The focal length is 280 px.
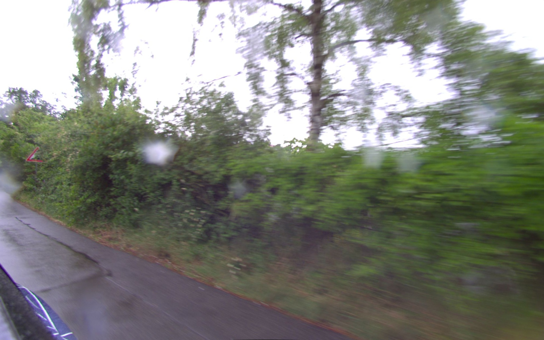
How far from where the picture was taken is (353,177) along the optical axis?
2990 millimetres

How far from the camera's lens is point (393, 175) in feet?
8.82

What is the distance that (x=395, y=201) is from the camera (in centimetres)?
290

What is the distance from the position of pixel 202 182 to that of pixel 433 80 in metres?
3.90

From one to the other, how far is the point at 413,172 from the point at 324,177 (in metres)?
0.97

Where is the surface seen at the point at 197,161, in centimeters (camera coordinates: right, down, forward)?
(-130, -13, 526)

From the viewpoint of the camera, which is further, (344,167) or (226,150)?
(226,150)

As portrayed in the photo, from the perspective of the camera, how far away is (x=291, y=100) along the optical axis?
3.62 metres

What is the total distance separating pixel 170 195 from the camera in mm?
6238

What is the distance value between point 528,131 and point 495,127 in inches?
10.6

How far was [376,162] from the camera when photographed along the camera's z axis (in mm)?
2832

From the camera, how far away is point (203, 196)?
5.28 meters

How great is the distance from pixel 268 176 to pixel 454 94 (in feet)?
7.79

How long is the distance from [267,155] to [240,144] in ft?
3.66

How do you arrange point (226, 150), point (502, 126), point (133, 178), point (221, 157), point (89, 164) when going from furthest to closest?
point (89, 164)
point (133, 178)
point (221, 157)
point (226, 150)
point (502, 126)

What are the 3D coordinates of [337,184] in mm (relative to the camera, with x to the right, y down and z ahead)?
(830, 175, 3346)

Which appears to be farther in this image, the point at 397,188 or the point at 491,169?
the point at 397,188

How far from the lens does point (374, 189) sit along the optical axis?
9.36 ft

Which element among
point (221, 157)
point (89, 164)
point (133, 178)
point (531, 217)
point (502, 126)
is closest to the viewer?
point (531, 217)

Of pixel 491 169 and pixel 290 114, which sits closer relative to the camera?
pixel 491 169

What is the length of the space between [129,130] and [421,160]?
6244mm

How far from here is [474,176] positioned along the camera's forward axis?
226 cm

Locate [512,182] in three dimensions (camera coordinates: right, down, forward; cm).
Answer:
(185, 10, 213)
